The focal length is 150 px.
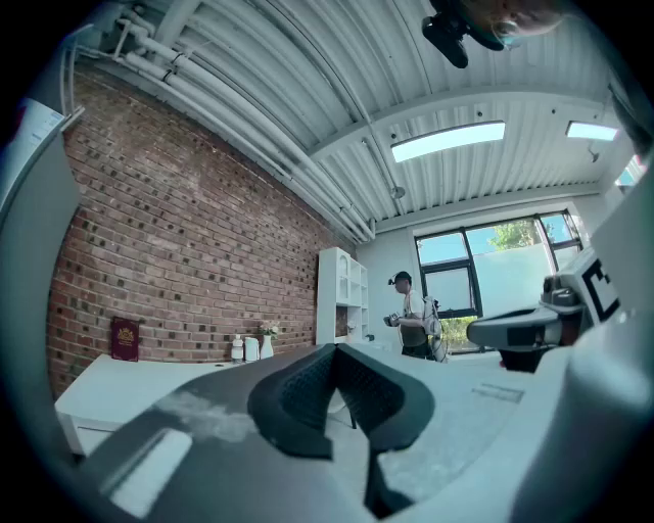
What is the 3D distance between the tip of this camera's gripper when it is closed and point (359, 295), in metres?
2.077

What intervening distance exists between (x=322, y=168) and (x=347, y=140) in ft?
1.973

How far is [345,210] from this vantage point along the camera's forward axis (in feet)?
6.989

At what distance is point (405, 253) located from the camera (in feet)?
8.199

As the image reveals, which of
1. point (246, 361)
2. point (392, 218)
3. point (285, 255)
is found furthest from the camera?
point (392, 218)

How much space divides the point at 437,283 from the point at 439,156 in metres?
1.930

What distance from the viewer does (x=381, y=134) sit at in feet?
4.331

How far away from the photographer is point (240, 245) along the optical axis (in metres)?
1.126

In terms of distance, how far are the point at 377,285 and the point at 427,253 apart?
1085 millimetres

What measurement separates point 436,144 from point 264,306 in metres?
2.140

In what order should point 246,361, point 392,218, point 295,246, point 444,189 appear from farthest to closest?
point 392,218 → point 444,189 → point 295,246 → point 246,361

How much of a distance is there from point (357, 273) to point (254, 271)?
4.638 ft

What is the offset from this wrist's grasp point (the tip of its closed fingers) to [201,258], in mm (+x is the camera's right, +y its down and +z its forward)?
(-887, -96, 751)

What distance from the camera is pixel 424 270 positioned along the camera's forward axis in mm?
2433

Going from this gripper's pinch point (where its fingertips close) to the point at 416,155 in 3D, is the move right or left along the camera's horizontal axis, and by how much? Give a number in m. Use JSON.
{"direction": "right", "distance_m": 0.817}

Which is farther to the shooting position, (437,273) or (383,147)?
(437,273)

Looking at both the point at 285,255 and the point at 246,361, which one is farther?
the point at 285,255

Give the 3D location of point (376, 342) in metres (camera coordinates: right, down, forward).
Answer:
(0.602, 1.040, 1.887)

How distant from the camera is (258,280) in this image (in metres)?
1.214

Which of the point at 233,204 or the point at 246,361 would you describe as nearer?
the point at 246,361

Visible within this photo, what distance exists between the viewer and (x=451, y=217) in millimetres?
2188

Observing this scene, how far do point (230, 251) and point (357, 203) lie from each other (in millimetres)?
2018

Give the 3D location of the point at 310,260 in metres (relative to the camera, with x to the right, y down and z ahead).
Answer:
(-0.257, -0.050, 1.834)

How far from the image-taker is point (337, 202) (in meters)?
2.003

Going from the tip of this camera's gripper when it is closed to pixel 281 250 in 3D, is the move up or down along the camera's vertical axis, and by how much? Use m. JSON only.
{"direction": "up", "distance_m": 0.197}

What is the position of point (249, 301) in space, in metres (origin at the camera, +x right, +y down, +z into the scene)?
(-0.647, 0.292, 1.119)

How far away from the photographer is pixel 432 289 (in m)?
2.319
